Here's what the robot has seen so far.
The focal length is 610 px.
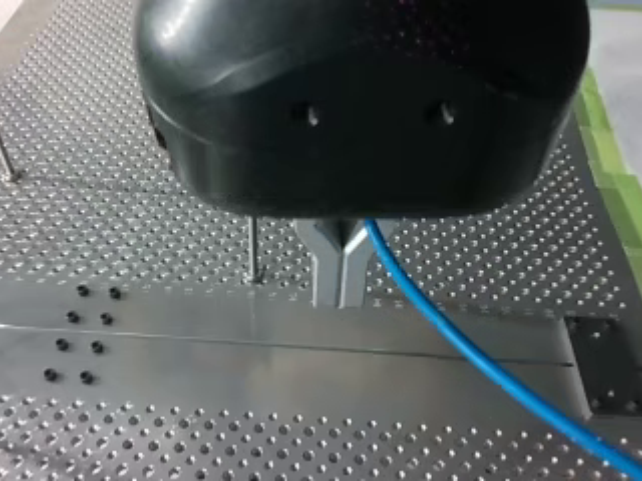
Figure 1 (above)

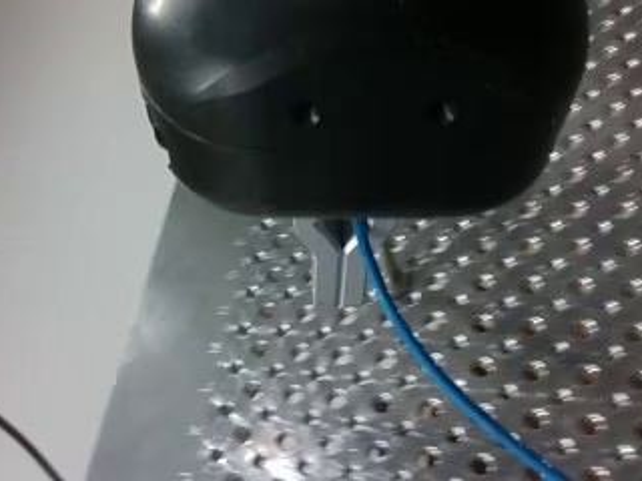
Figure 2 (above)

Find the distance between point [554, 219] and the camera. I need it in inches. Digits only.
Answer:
11.4
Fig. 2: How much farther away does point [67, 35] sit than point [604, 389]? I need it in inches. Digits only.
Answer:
8.9
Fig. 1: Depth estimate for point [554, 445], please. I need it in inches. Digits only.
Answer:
19.3
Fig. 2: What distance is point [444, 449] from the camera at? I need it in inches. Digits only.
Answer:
9.7
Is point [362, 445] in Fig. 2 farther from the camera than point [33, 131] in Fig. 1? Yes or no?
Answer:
No
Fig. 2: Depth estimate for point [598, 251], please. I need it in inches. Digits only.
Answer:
10.8
